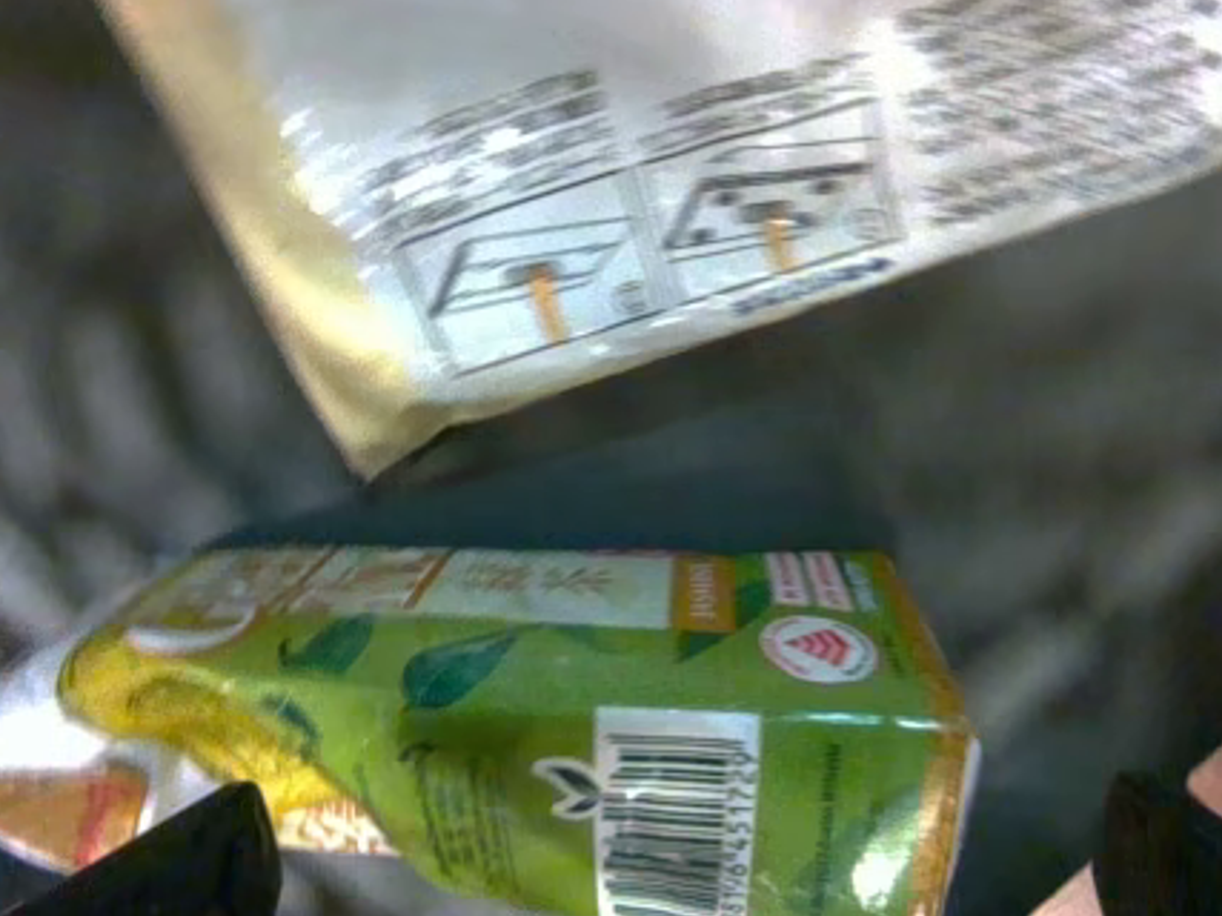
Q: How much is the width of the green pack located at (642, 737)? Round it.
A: 2in.
